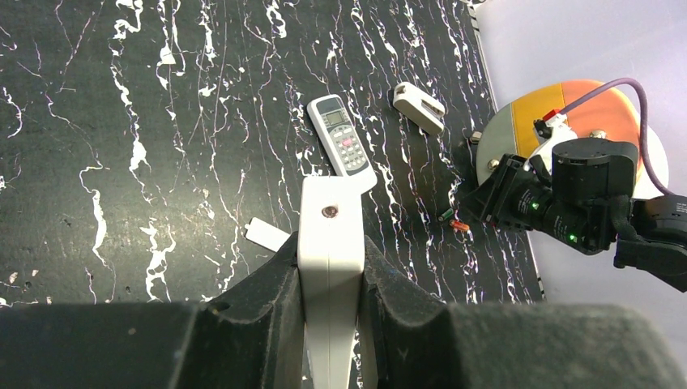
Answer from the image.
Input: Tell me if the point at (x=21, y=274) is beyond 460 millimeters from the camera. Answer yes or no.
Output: no
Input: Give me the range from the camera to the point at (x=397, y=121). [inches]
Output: 21.9 inches
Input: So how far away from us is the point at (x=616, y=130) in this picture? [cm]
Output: 48.0 centimeters
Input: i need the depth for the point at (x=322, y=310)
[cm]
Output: 11.8 centimeters
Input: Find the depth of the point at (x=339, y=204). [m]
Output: 0.111 meters
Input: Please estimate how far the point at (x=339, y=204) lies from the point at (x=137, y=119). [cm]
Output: 29.0 centimeters
